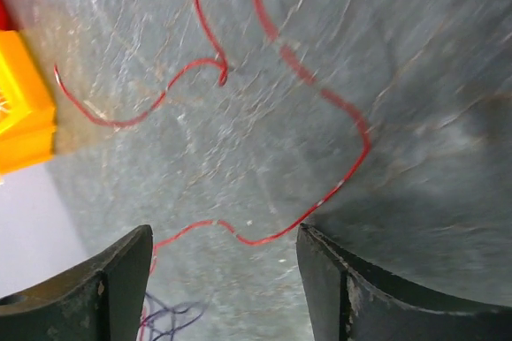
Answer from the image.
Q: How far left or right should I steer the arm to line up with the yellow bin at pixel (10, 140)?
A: Left 0.235m
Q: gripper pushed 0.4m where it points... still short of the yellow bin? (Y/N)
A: N
